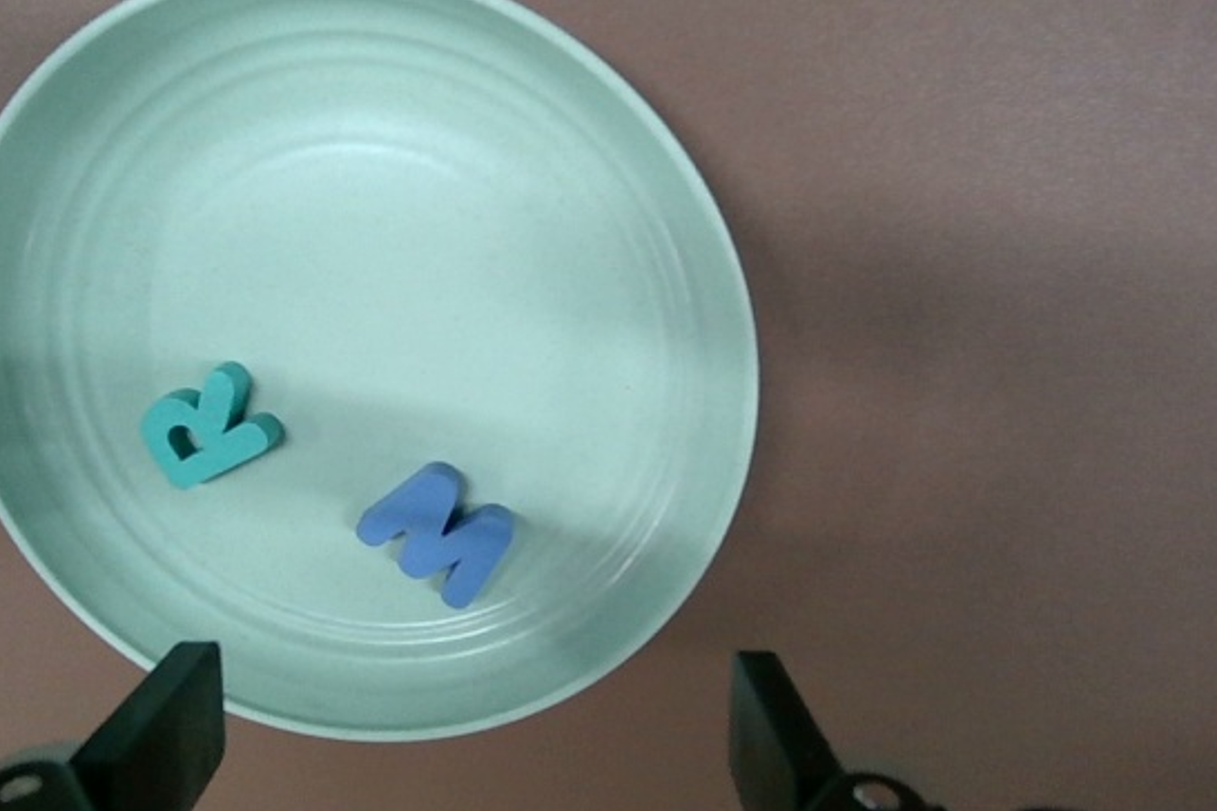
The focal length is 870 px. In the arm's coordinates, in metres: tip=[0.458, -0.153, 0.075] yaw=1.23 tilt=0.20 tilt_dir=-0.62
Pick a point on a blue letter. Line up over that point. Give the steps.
Blue letter: pixel (442, 533)
Where the gripper would land: (509, 523)
Gap right in the image: about -0.019 m
Gap up in the image: about -0.004 m
Image right, in the arm's axes = (cos(yaw), sin(yaw)) = (cos(1.23), sin(1.23)) = (0.334, 0.942)
Image up, in the arm's axes = (-sin(yaw), cos(yaw)) = (-0.942, 0.334)
Move = gap right * image right + gap up * image up = -0.019 * (0.334, 0.942) + (-0.004) * (-0.942, 0.334) = (-0.003, -0.019) m
Goal = tip + move = (0.458, -0.153) + (-0.003, -0.019) = (0.455, -0.172) m
Distance to move = sqrt((-0.003)^2 + (-0.019)^2) = 0.019 m
Lined up already (within 0.02 m)? 0.019 < 0.02, so yes
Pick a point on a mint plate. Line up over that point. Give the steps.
Mint plate: pixel (348, 179)
Where the gripper would land: (509, 523)
Gap right in the image: about -0.039 m
Gap up in the image: about 0.091 m
Image right, in the arm's axes = (cos(yaw), sin(yaw)) = (cos(1.23), sin(1.23)) = (0.334, 0.942)
Image up, in the arm's axes = (-sin(yaw), cos(yaw)) = (-0.942, 0.334)
Move = gap right * image right + gap up * image up = -0.039 * (0.334, 0.942) + 0.091 * (-0.942, 0.334) = (-0.099, -0.006) m
Goal = tip + move = (0.458, -0.153) + (-0.099, -0.006) = (0.359, -0.159) m
Distance to move = sqrt((-0.099)^2 + (-0.006)^2) = 0.099 m
Lined up already (within 0.02 m)? 0.099 >= 0.02, so no
